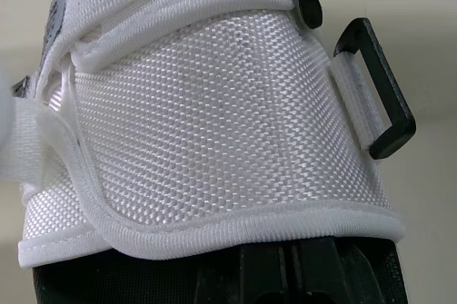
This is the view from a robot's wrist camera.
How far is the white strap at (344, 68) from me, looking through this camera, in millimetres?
93 mm
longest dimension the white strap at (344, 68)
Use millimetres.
25 mm
